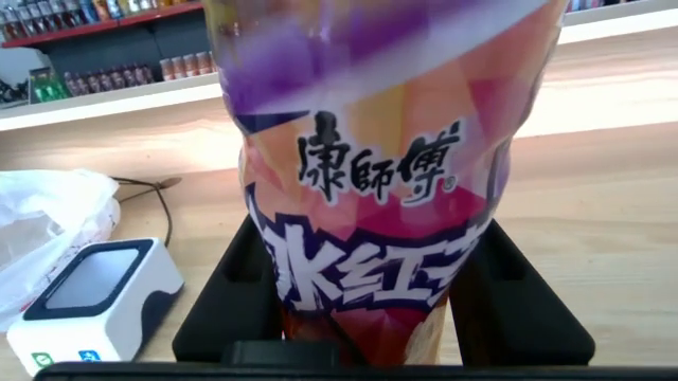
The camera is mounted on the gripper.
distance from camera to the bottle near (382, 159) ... 0.06 metres
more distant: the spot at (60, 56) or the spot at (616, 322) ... the spot at (60, 56)
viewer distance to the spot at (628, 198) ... 0.38 metres
